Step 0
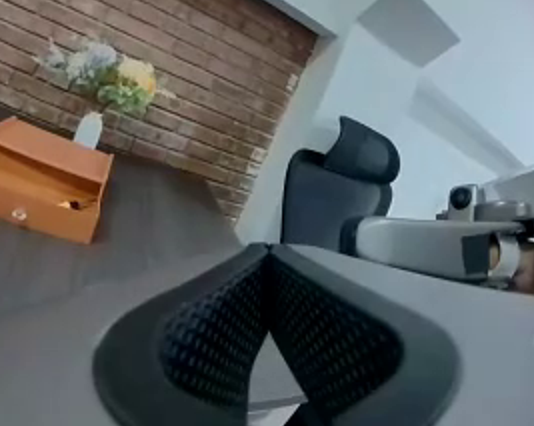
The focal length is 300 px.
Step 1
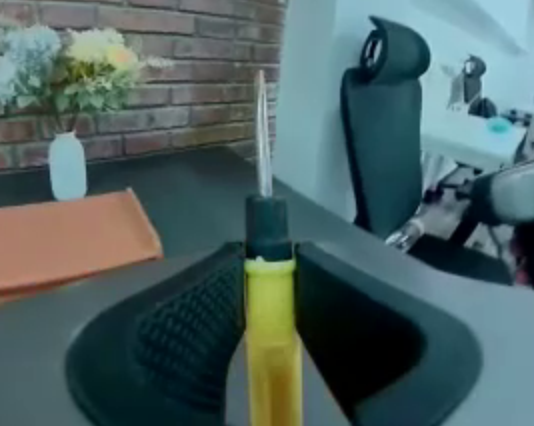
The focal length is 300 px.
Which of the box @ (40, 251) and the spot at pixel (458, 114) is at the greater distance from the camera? The spot at pixel (458, 114).
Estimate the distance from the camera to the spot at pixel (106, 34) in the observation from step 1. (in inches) 15.3 inches.
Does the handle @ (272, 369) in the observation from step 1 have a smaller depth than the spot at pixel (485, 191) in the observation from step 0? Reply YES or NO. YES.
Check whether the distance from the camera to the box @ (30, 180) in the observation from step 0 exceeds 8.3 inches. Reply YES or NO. YES.
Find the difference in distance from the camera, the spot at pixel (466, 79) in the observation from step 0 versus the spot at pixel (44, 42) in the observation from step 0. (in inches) 23.9 inches.
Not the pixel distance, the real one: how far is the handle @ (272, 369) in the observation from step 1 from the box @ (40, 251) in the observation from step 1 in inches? 12.0 inches.
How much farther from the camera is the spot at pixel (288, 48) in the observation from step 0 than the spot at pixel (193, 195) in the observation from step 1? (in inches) 15.3 inches.
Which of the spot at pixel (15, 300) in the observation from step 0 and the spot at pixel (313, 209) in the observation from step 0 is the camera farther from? The spot at pixel (313, 209) in the observation from step 0.
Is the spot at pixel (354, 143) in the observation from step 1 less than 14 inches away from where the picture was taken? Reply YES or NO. NO.
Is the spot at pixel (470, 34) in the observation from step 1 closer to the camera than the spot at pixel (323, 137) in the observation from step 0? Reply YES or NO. NO.
